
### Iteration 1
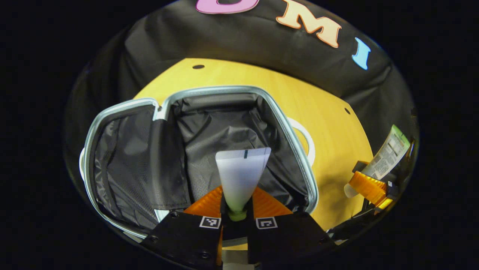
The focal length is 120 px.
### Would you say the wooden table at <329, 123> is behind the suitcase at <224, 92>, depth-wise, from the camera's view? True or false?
true

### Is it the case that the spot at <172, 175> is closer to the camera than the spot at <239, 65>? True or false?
true

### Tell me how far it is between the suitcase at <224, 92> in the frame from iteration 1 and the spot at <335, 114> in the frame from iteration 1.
roughly 538 millimeters

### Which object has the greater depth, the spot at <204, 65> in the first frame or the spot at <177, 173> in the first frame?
the spot at <204, 65> in the first frame


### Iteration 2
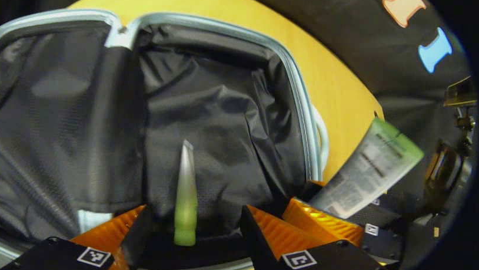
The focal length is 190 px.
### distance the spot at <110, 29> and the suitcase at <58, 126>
roughly 131 millimeters

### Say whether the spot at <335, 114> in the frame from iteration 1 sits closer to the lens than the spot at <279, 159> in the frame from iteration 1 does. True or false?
false

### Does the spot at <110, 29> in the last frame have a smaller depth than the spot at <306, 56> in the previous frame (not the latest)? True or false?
true

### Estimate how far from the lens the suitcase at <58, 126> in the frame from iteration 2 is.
roughly 108 millimeters

